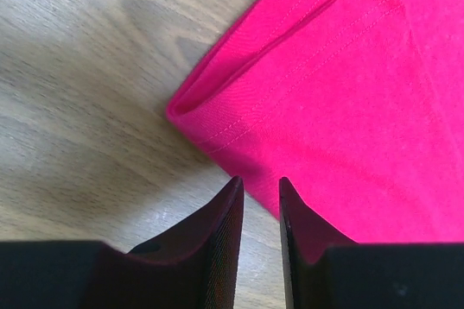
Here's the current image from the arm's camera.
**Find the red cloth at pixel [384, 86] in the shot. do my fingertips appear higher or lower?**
lower

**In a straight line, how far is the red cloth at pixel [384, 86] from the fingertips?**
96 mm

